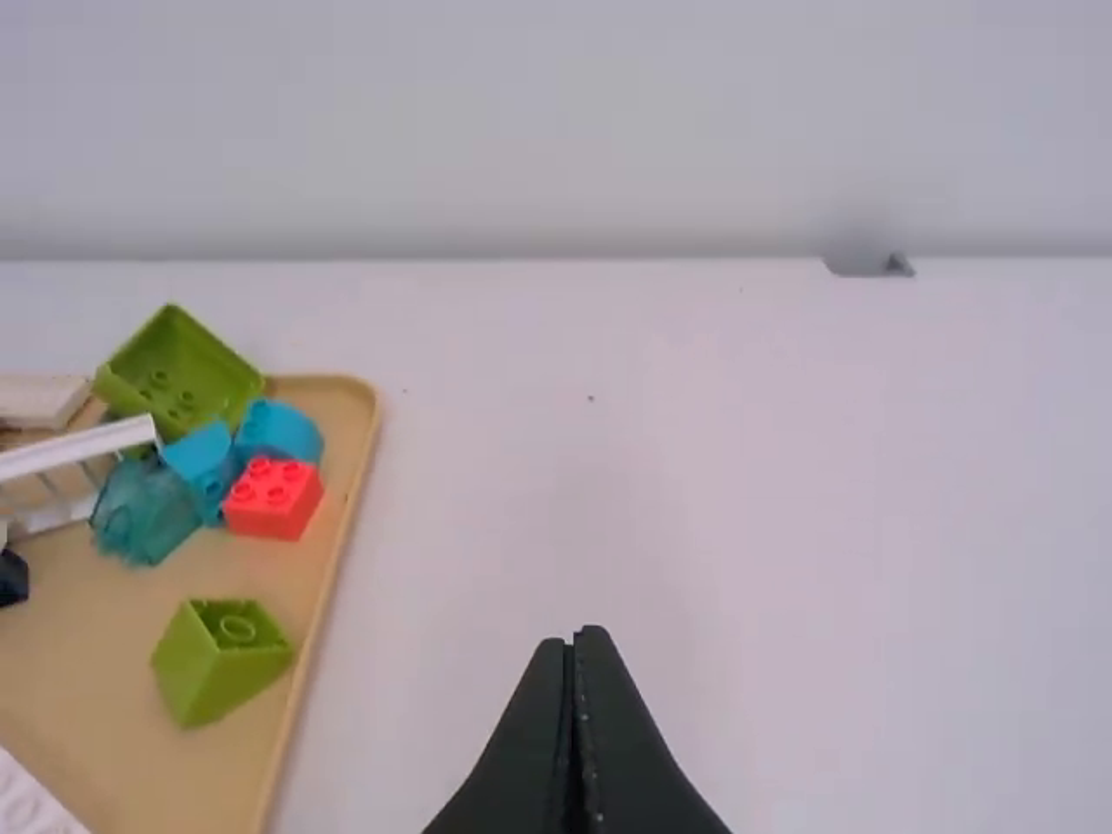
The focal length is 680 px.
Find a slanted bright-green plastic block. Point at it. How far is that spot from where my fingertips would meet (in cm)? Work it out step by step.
Where the fingertips would meet: pixel (574, 669), depth: about 9.5 cm
Slanted bright-green plastic block: pixel (219, 661), depth: about 23.2 cm
Forward = object depth - fingertip depth = 23.2 - 9.5 = 13.7 cm
Right of the fingertips: about -12.1 cm
Down from the fingertips: about 4.7 cm
Straight-line distance = sqrt(forward^2 + right^2 + down^2) = sqrt(13.7^2 + (-12.1)^2 + 4.7^2) = 18.9 cm
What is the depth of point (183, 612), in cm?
24.3
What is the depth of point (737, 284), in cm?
50.0
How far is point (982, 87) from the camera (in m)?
0.490
